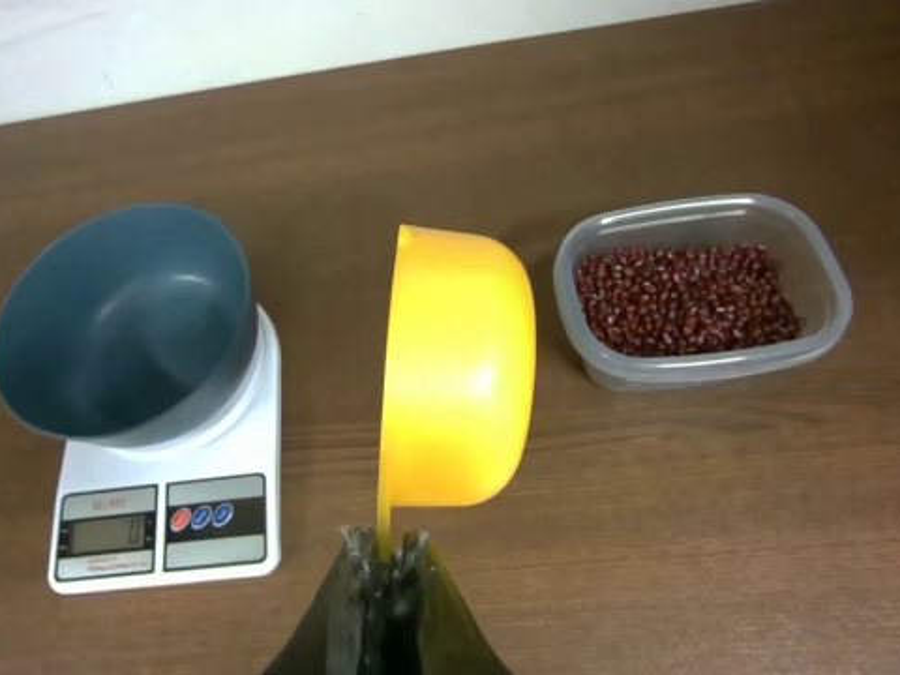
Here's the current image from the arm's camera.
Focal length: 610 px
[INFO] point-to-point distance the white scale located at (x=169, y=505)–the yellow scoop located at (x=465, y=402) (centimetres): 35.5
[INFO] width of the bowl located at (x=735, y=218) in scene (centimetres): 16.4
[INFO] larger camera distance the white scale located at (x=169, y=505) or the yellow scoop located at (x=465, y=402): white scale
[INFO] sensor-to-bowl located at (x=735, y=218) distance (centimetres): 39.4
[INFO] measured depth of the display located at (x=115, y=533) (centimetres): 39.5
